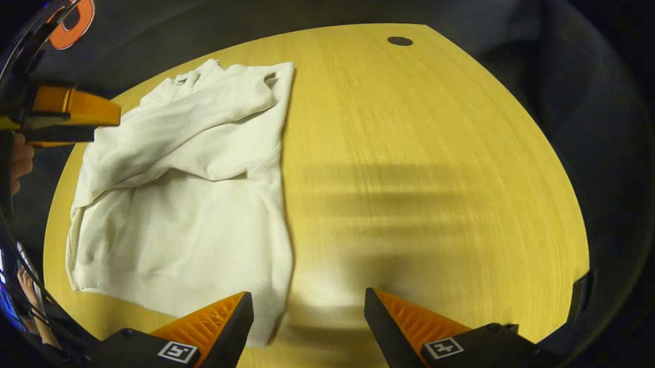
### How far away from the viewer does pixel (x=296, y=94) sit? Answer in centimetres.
32.4

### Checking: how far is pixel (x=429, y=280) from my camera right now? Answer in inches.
7.1

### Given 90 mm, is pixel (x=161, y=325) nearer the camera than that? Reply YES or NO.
NO

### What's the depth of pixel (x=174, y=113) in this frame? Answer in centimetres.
33.1

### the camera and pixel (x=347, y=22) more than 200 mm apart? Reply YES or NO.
YES

